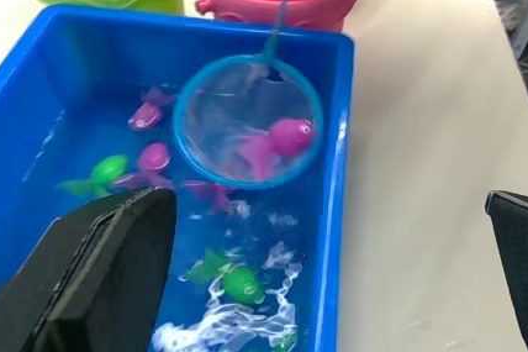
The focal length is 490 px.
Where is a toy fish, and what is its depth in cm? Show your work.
Pixel: (289, 137)
Endpoints: (248, 162), (310, 122)
Size in the image = √((310 − 248)² + (162 − 122)²) = 74 px
True size ≈ 3.6 cm
Distance from the camera = focal length × true size / size in the image = 490 × 3.6 / 74 = 23.8 cm
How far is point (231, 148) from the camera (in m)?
0.239
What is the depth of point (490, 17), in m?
0.433
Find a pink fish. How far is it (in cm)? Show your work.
Pixel: (148, 114)
Endpoints: (135, 130), (162, 92)
Size in the image = √((162 − 135)² + (130 − 92)²) = 47 px
True size ≈ 2.9 cm
Distance from the camera = focal length × true size / size in the image = 490 × 2.9 / 47 = 30.2 cm
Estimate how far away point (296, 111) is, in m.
0.244
